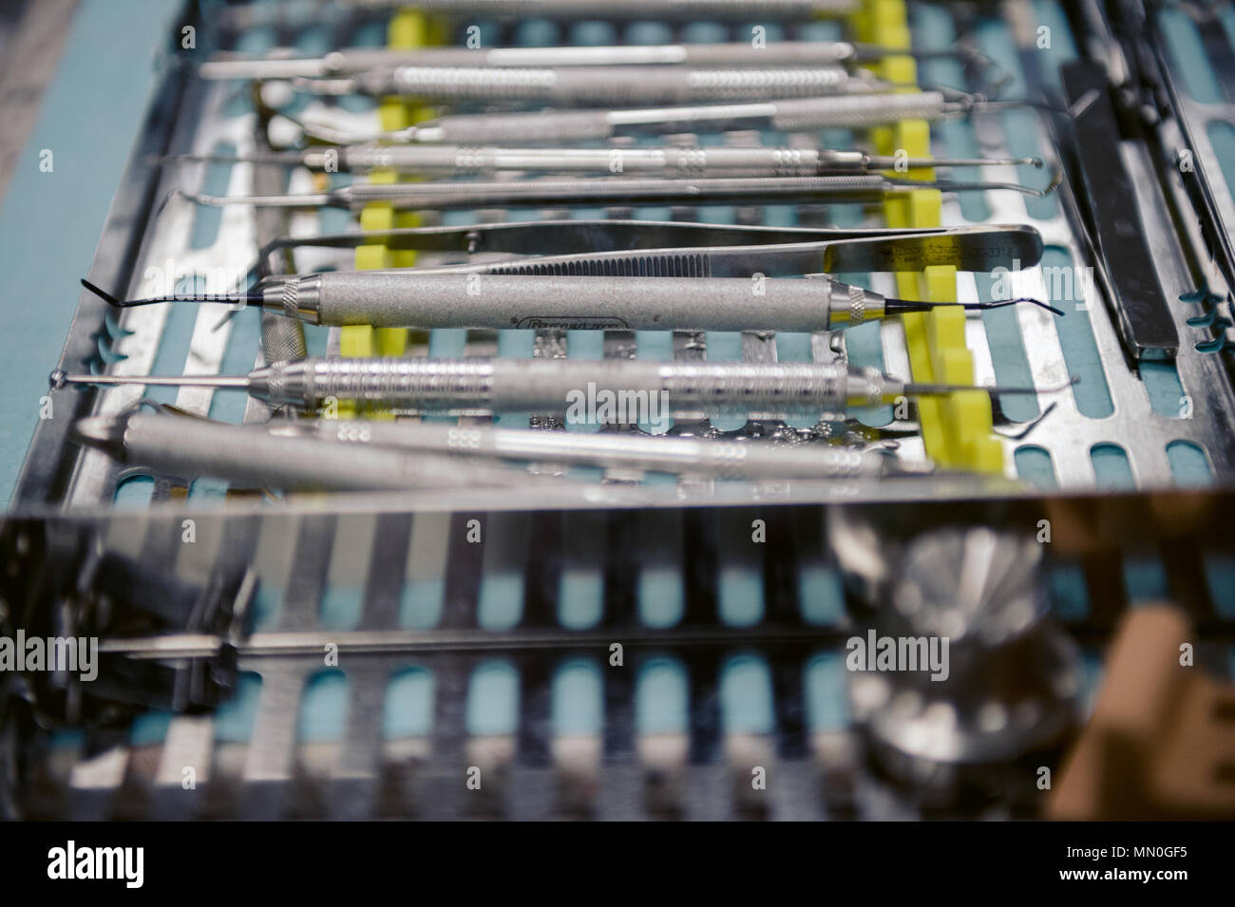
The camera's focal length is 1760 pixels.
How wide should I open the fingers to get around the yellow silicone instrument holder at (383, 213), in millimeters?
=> 10
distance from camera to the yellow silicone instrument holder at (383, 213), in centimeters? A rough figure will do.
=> 33
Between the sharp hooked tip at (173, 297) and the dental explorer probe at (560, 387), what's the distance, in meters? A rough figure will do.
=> 0.07
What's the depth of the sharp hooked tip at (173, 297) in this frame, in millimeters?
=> 308
